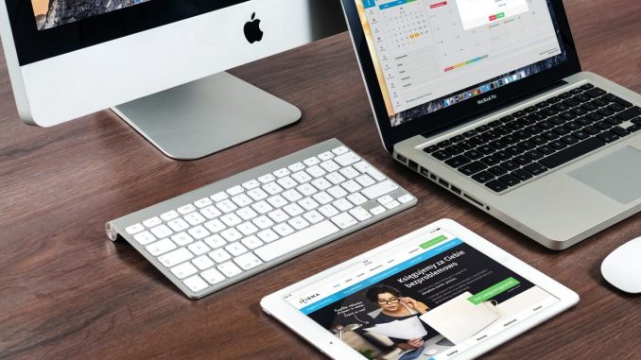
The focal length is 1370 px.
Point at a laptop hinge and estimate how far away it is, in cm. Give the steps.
Pixel: (494, 109)
Edge pixels: (423, 135), (566, 82)
Apparent span = sqrt((566 - 423)^2 + (135 - 82)^2) = 153 px
Physical span: about 15.4 cm
Depth = focal length * physical span / apparent span = 1370 * 15.4 / 153 = 137.9 cm
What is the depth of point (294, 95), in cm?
149.4
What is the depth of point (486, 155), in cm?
130.8
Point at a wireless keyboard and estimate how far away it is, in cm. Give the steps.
Pixel: (261, 218)
Edge pixels: (111, 238), (397, 184)
Apparent span = sqrt((397 - 111)^2 + (238 - 184)^2) = 291 px
Physical span: about 26.4 cm
Depth = focal length * physical span / apparent span = 1370 * 26.4 / 291 = 124.3 cm
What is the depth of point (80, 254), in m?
1.225
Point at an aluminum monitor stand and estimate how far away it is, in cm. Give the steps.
Pixel: (206, 116)
Edge pixels: (115, 112), (297, 109)
Apparent span = sqrt((297 - 115)^2 + (112 - 109)^2) = 182 px
Physical span: about 18.9 cm
Depth = focal length * physical span / apparent span = 1370 * 18.9 / 182 = 142.3 cm
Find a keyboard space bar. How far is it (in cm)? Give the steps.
Pixel: (296, 240)
Edge pixels: (258, 256), (335, 225)
Apparent span = sqrt((335 - 258)^2 + (256 - 225)^2) = 83 px
Physical span: about 7.3 cm
Depth = focal length * physical span / apparent span = 1370 * 7.3 / 83 = 120.5 cm
